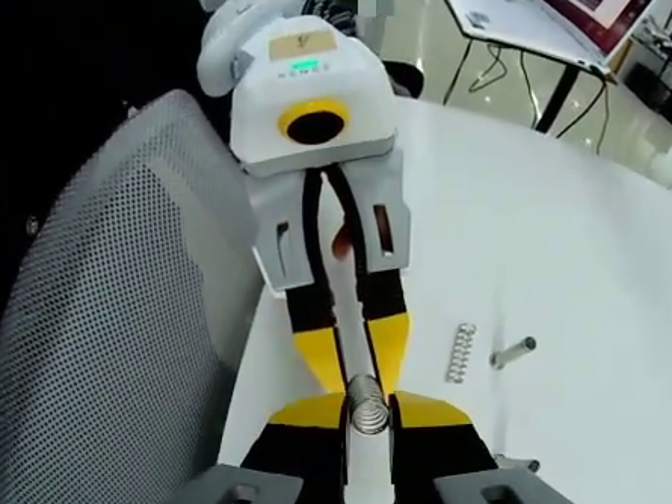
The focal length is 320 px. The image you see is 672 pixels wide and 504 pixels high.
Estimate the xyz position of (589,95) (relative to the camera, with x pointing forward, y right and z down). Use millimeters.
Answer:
(2035, 2357, -1508)

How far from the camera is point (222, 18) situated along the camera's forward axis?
0.332 ft

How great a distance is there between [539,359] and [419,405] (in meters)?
0.226

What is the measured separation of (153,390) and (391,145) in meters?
0.229

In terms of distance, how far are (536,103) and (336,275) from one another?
2260 mm

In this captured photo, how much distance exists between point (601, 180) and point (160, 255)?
588mm

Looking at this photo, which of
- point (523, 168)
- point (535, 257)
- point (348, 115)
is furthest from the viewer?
point (523, 168)

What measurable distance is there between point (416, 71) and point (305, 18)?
94.6 centimetres

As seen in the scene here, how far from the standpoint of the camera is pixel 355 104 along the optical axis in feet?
0.348

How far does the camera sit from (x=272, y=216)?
15.6 cm

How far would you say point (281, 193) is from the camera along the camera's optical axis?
0.511 feet

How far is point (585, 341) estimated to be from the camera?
0.248m

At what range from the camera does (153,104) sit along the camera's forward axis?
17.8cm

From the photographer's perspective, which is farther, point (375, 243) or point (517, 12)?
point (517, 12)

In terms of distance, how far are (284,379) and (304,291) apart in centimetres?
12.4

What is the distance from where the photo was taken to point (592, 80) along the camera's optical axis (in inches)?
89.24

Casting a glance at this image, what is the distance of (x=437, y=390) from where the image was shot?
0.235m

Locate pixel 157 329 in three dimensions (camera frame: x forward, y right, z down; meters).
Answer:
(0.204, -0.132, 0.056)

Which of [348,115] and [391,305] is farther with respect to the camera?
[391,305]

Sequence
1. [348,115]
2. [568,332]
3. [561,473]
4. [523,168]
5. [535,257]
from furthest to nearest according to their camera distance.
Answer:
1. [523,168]
2. [535,257]
3. [568,332]
4. [561,473]
5. [348,115]

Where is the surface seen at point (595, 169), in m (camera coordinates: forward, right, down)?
(0.386, 0.424, -0.140)

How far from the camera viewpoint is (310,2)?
41.7 cm

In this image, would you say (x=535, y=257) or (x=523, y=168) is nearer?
(x=535, y=257)
